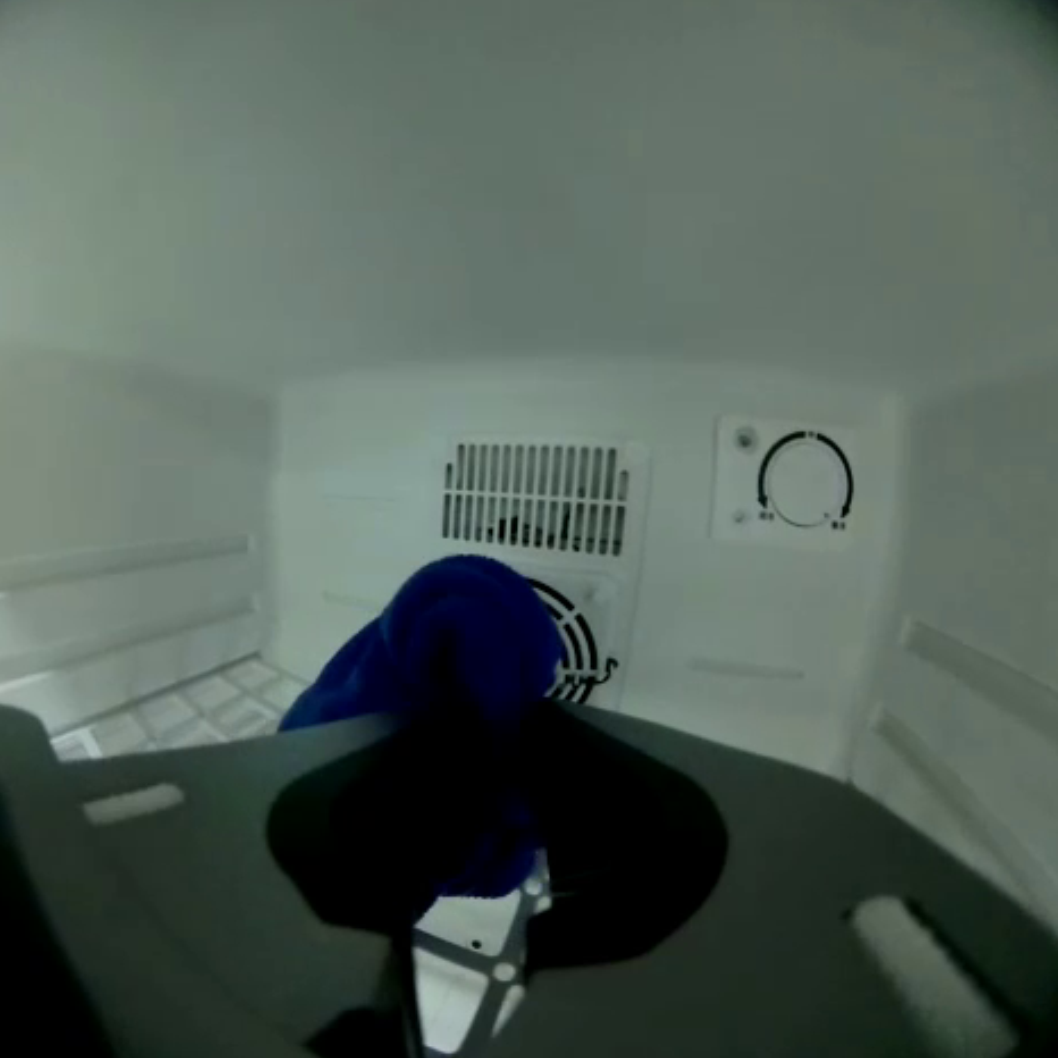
What's the z-distance of the vent grille at column 539, row 496 from the camera? Roughly is fine. Don't use digits.
Answer:
Fifteen centimetres.
Next: overall length of the vent grille at column 539, row 496. Roughly is fine. Don't use digits.
Answer:
Nine centimetres.
Width across the vent grille at column 539, row 496, please. Roughly is fine. Don't use digits.
Answer:
Five centimetres.
What's the range from the camera to the blue cloth? Roughly is fine. Don't use digits.
Answer:
Nine centimetres.
